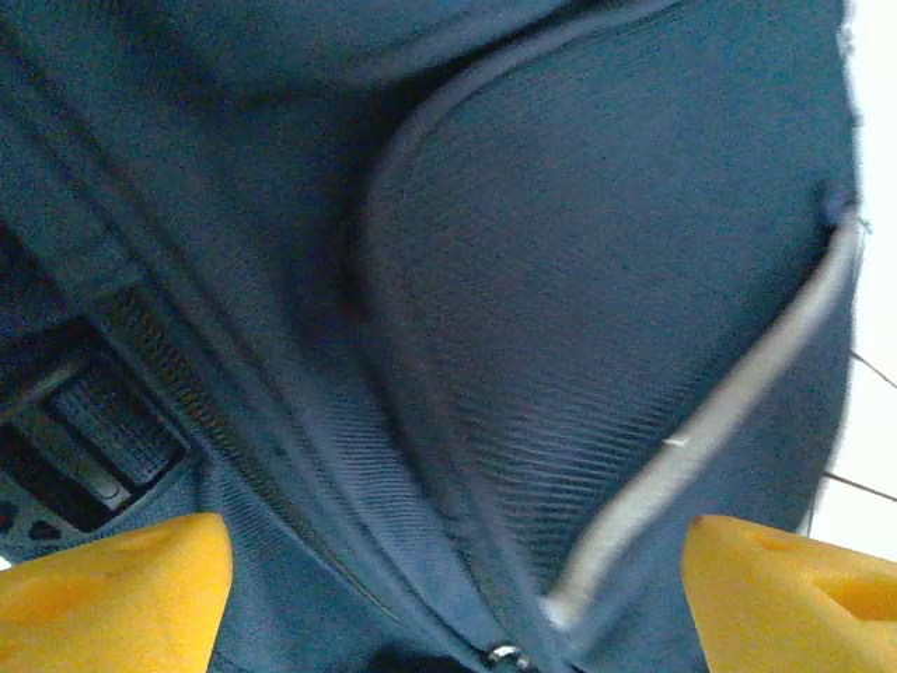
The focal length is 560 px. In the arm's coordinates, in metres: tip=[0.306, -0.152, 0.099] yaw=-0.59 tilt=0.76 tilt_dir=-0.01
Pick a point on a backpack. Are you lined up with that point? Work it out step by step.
Backpack: pixel (459, 295)
Going straight down, the gripper lands at: (393, 508)
Error right in the picture ~ 0.017 m
Error up in the picture ~ 0.041 m
Picture right, in the arm's axes = (cos(yaw), sin(yaw)) = (cos(-0.59), sin(-0.59)) = (0.831, -0.556)
Picture up, in the arm's axes = (-sin(yaw), cos(yaw)) = (0.556, 0.831)
Move = error right * picture right + error up * picture up = 0.017 * (0.831, -0.556) + 0.041 * (0.556, 0.831) = (0.037, 0.025) m
Target = tip + move = (0.306, -0.152) + (0.037, 0.025) = (0.343, -0.127) m
Length of the move = sqrt(0.037**2 + 0.025**2) = 0.045 m
Lined up (within 0.02 m)? 0.045 >= 0.02, so no
